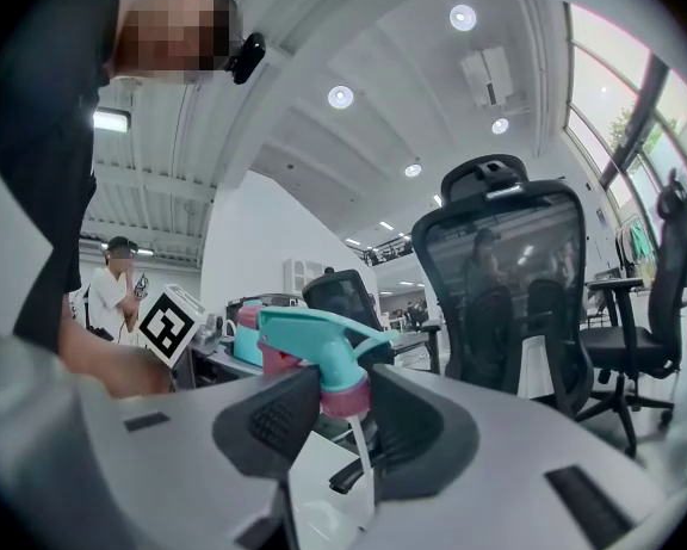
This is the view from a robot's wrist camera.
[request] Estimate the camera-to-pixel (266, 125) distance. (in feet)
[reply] Approx. 3.9 feet
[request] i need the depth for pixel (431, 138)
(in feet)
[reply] Approx. 12.5 feet
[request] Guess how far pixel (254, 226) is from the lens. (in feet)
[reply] Approx. 8.7 feet
